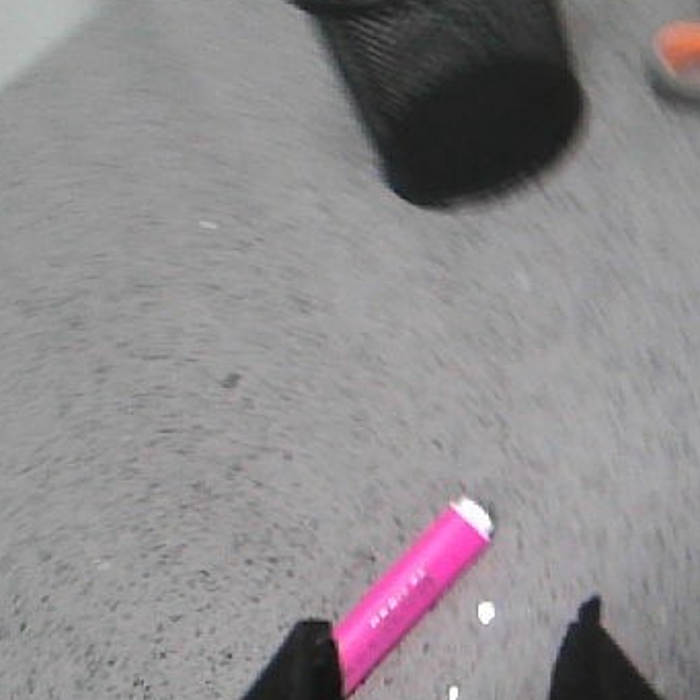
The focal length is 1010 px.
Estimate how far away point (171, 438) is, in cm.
35.7
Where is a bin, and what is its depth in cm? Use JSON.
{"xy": [456, 68], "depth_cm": 31.5}
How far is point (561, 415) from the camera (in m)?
0.31
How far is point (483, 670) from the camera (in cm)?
27.7
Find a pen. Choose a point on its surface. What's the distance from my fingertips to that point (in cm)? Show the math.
Where the fingertips would meet: at (443, 694), depth ≈ 11.6 cm
Pen: at (415, 590), depth ≈ 28.3 cm
Ahead = object depth - fingertip depth = 28.3 - 11.6 = 16.7 cm
Right of the fingertips ≈ -0.8 cm
Down from the fingertips ≈ 1.8 cm
Total distance = sqrt(ahead^2 + right^2 + down^2) = sqrt(16.7^2 + (-0.8)^2 + 1.8^2) = 16.8 cm
